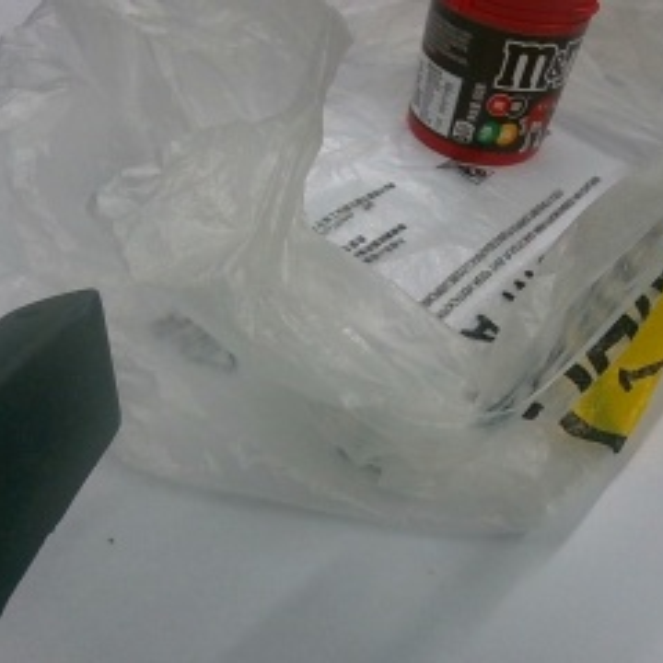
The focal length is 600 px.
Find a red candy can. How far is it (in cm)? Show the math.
Position in the image: (498, 70)
Opposite edges: (420, 61), (561, 88)
Apparent size = sqrt((561 - 420)^2 + (88 - 61)^2) = 144 px
Real size: about 5.9 cm
Depth = focal length * real size / apparent size = 600 * 5.9 / 144 = 24.6 cm
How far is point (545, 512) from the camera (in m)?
0.153
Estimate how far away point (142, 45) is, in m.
0.157
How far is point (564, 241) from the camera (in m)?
0.150
